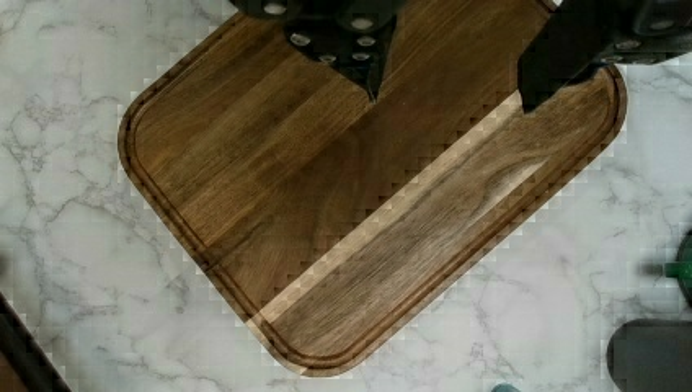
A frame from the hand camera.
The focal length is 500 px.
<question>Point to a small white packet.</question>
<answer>No small white packet in view, so I can't say.</answer>
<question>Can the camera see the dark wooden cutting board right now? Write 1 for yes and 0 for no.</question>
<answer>1</answer>
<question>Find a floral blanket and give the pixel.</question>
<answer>I can't spot any floral blanket.</answer>
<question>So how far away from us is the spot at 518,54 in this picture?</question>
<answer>about 45.1 cm</answer>
